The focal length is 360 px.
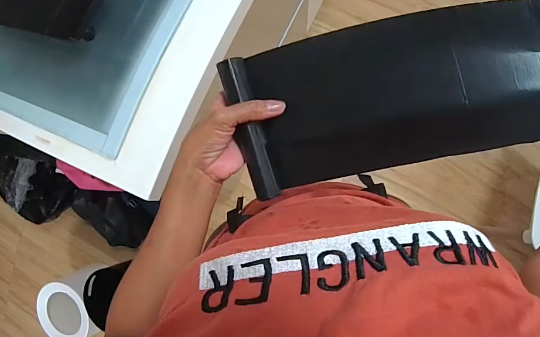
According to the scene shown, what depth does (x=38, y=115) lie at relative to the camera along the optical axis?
442mm

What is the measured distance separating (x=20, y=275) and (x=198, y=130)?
154.1cm

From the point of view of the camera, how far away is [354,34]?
447 millimetres

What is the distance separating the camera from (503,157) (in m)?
1.18

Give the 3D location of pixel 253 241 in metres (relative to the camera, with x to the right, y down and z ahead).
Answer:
(-0.011, 0.046, 0.225)

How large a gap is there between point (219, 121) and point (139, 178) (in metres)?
0.16

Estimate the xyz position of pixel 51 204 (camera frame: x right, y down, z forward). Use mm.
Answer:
(-791, 101, 1132)

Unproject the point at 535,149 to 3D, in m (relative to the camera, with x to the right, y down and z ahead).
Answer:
(1.098, -0.130, 1.203)

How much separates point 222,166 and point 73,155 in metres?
0.24

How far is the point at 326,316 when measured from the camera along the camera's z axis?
0.520 feet

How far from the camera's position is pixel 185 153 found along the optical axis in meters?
0.34

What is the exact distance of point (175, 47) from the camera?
1.440 feet

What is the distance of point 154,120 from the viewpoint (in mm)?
435

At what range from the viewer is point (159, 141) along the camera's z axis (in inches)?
17.03

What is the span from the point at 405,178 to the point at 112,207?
39.50 inches

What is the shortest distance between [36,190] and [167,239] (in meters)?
1.11

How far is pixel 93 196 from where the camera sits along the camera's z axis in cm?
107.4

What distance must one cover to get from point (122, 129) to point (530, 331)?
462 millimetres
